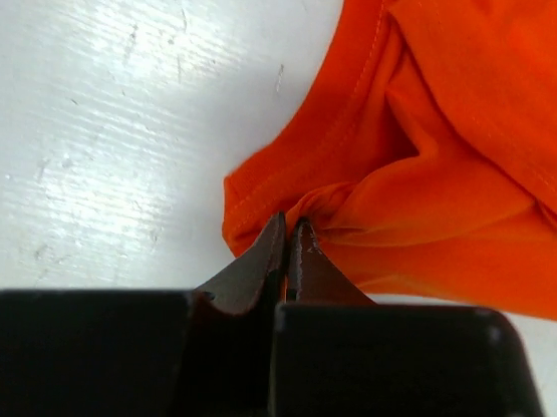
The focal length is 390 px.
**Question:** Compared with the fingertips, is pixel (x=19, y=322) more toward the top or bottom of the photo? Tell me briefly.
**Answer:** Pixel (x=19, y=322) is nearer the bottom of the photo than the fingertips.

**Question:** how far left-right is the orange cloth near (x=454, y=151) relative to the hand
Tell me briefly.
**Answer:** From here, 79 mm right.

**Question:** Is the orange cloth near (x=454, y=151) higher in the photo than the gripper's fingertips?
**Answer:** Yes.

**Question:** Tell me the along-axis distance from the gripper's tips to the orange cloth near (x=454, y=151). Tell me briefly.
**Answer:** That'd be 57 mm.

